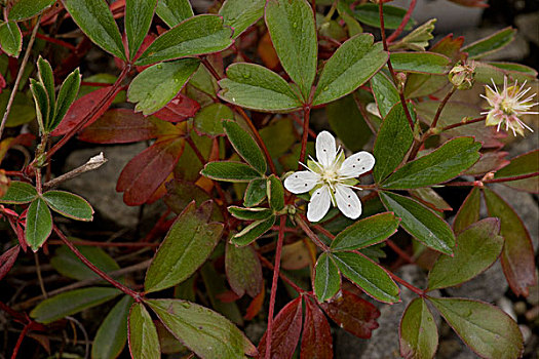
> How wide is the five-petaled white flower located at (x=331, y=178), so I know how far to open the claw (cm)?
1.1 centimeters.
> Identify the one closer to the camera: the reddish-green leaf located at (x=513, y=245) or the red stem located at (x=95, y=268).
The red stem.
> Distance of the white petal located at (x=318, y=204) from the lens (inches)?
4.1 inches.
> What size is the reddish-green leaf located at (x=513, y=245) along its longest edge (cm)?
1.8 centimeters.
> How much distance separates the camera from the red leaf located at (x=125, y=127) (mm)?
118 millimeters.
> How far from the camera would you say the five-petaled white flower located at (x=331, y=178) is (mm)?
105 millimeters.
